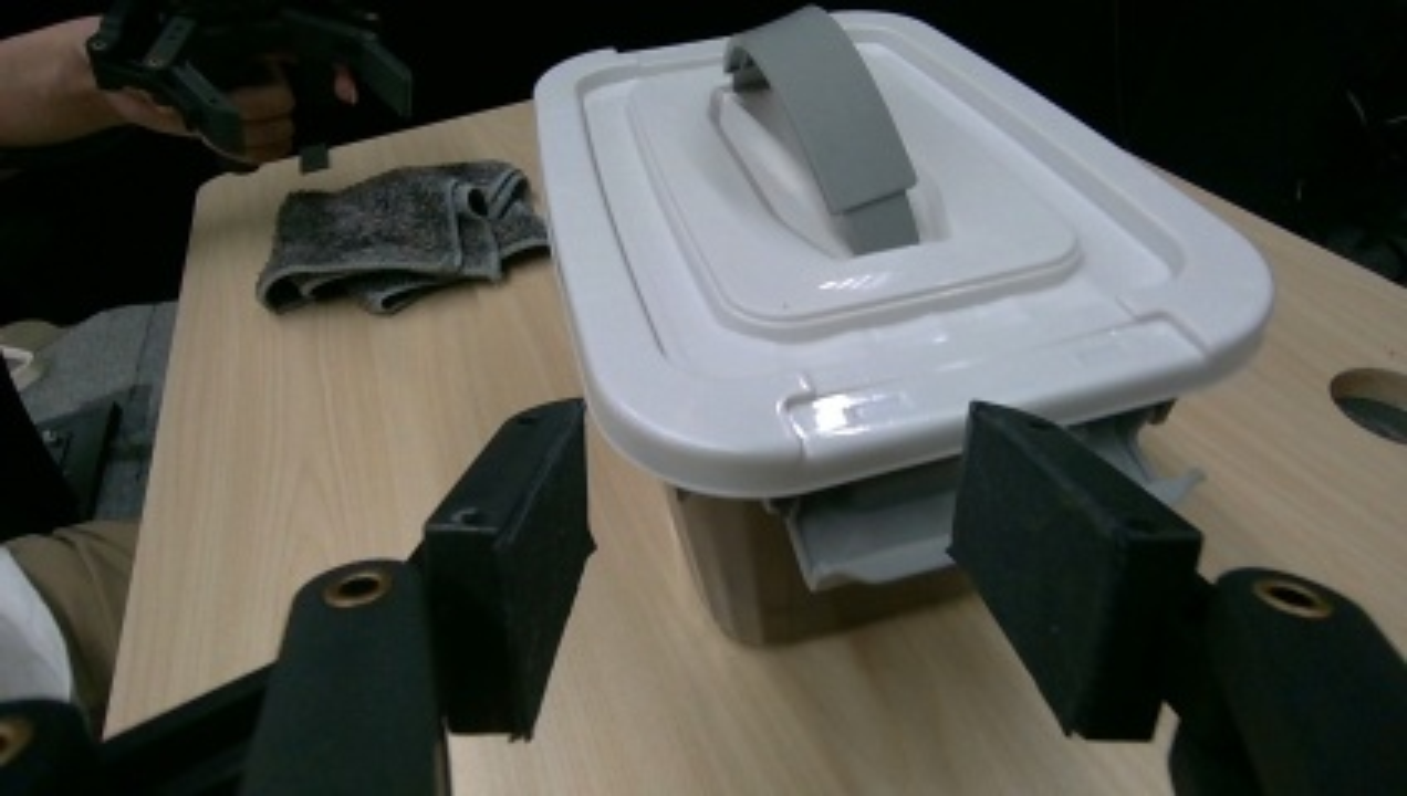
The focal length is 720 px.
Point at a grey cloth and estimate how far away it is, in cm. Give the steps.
Pixel: (416, 230)
Edge pixels: (262, 272), (530, 208)
Span in pixels = sqrt((530 - 262)**2 + (272 - 208)**2) = 276 px
Actual span ~ 15.5 cm
Distance = focal length * actual span / span in pixels = 720 * 15.5 / 276 = 40.4 cm
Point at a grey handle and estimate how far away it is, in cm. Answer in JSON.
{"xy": [794, 58], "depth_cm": 19.7}
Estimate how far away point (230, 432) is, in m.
0.351
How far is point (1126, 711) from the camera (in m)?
0.073
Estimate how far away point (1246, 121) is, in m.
1.387
